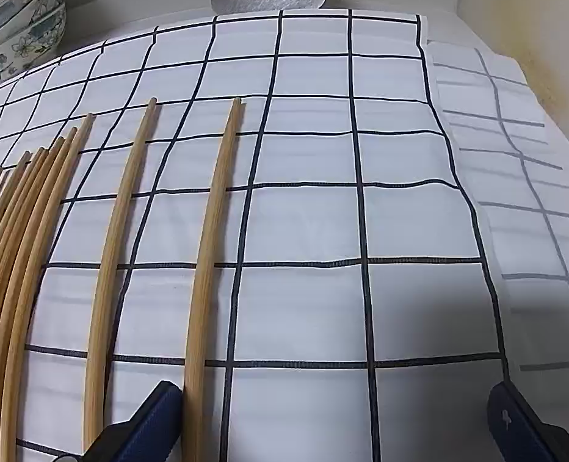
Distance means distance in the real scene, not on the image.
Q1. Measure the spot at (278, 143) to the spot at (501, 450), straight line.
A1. Around 16.0 centimeters, point to point.

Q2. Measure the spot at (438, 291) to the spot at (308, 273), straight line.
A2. Around 4.8 centimeters, point to point.

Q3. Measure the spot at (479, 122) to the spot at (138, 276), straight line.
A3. Around 19.6 centimeters, point to point.

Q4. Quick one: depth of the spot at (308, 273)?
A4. Close to 13.6 centimeters.

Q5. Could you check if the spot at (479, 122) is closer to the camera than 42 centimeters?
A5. Yep

